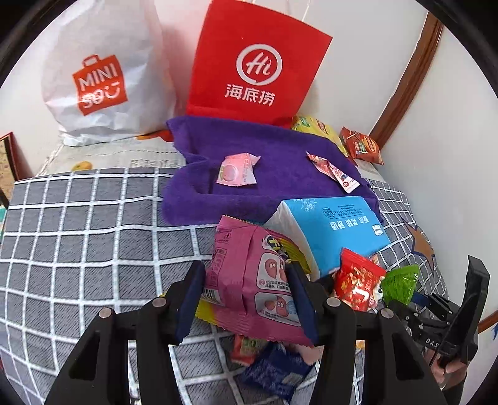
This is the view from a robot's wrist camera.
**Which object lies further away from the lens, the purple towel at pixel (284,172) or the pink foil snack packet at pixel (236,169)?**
The purple towel sits farther back.

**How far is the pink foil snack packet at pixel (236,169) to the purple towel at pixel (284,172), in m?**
Best guess: 0.101m.

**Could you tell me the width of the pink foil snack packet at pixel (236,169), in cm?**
It measures about 4.5cm.

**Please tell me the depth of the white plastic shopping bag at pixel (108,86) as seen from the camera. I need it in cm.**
I'd say 17.8cm.

